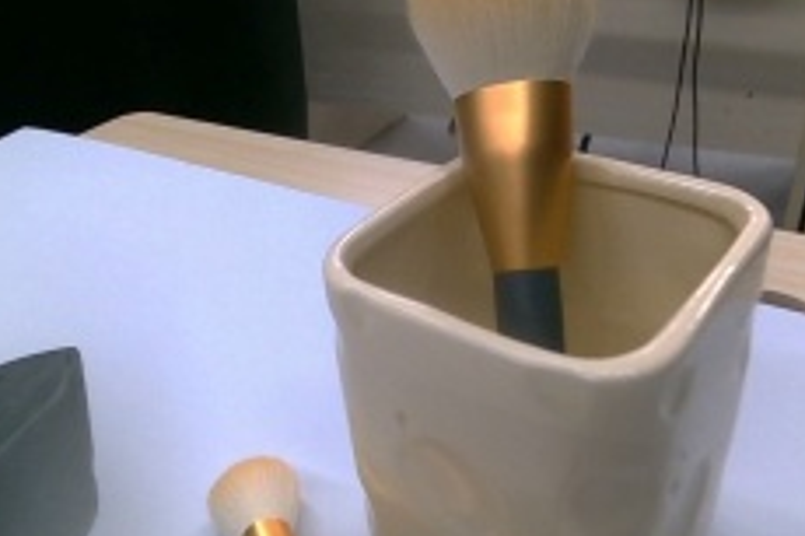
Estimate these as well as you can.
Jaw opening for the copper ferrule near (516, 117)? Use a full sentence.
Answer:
The true width of the copper ferrule near (516, 117) is 2.5 centimeters.
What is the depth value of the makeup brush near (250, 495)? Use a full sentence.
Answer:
The photo places the makeup brush near (250, 495) at a depth of 22.9 centimeters.
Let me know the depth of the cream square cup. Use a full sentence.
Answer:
The z-distance from the camera to the cream square cup is 14.7 centimeters.
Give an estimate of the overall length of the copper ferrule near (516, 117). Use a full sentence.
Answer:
The physical length of the copper ferrule near (516, 117) comes to roughly 4.5 centimeters.
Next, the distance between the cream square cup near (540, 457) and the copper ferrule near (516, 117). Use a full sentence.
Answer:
The 3D distance between the cream square cup near (540, 457) and the copper ferrule near (516, 117) comes to 8.4 centimeters.
